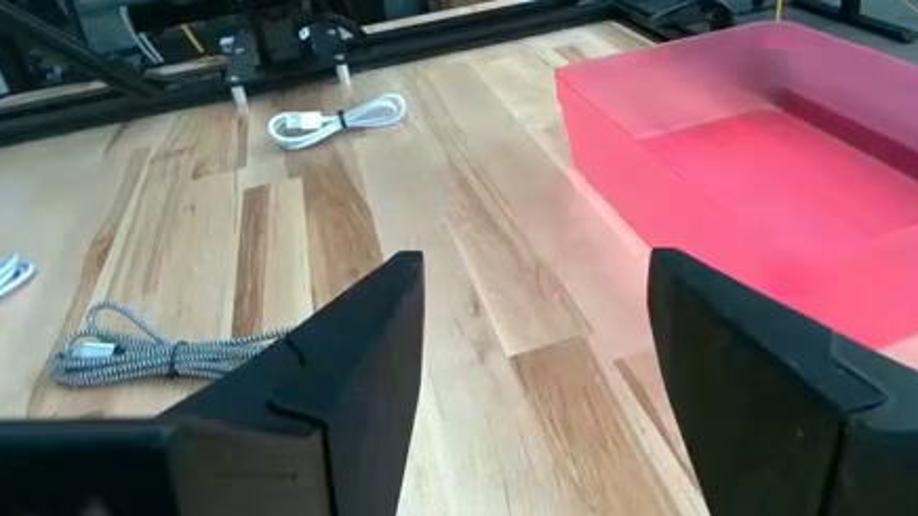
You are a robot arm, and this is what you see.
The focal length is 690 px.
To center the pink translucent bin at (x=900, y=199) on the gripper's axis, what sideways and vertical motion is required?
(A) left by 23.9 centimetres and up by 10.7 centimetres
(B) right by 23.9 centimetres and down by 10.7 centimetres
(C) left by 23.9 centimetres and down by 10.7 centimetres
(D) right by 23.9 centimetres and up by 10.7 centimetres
B
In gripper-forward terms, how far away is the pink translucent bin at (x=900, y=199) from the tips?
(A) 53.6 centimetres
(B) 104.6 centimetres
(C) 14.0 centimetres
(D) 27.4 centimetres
D
